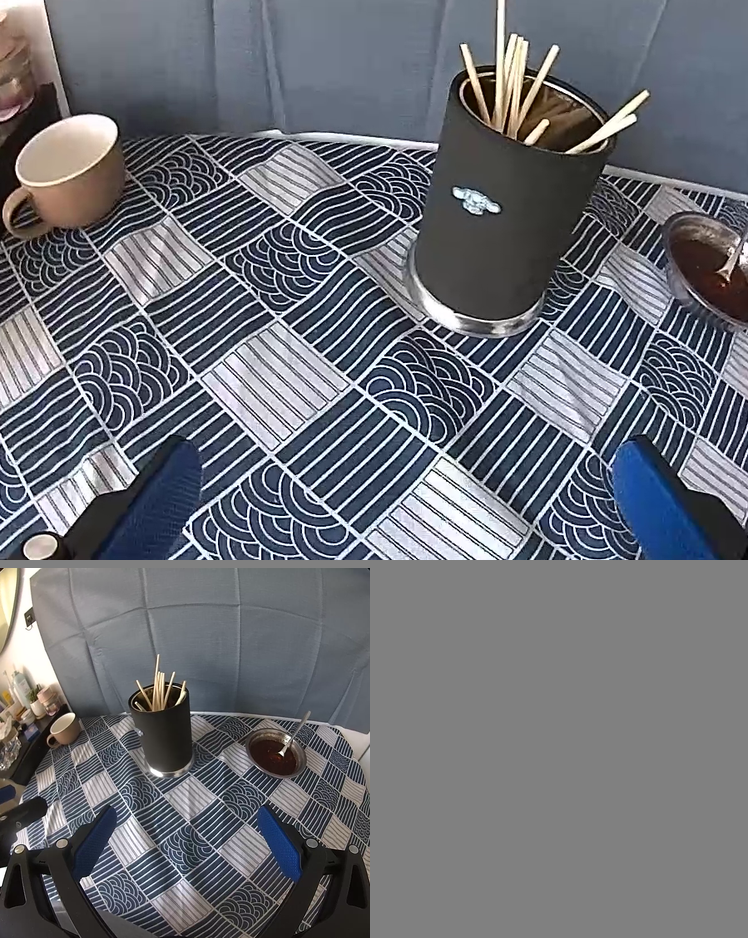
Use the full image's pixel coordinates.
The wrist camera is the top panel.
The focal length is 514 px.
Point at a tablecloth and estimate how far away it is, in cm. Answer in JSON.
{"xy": [324, 421], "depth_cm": 31.7}
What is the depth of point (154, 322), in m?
0.341
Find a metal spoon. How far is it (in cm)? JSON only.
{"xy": [744, 238], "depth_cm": 44.7}
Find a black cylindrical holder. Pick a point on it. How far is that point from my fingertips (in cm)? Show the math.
Where the fingertips would meet: pixel (404, 431), depth: about 13.1 cm
Black cylindrical holder: pixel (502, 217), depth: about 29.9 cm
Ahead = object depth - fingertip depth = 29.9 - 13.1 = 16.8 cm
Right of the fingertips: about 5.8 cm
Down from the fingertips: about -8.3 cm
Straight-line distance = sqrt(ahead^2 + right^2 + down^2) = sqrt(16.8^2 + 5.8^2 + (-8.3)^2) = 19.6 cm
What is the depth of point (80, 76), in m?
0.408
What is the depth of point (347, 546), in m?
0.270
